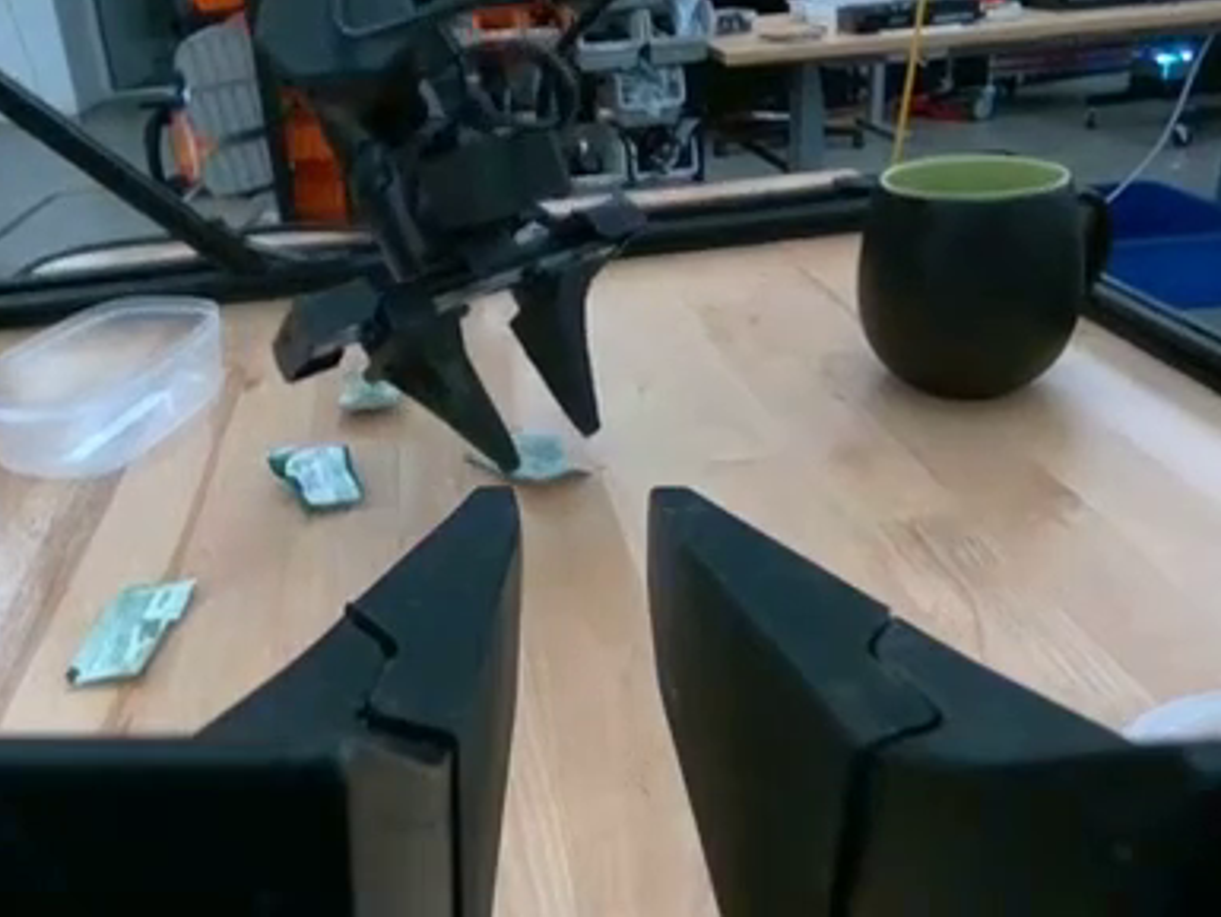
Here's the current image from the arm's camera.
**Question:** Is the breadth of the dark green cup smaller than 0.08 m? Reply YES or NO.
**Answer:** NO

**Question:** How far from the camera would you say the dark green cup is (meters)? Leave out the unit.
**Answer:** 0.463

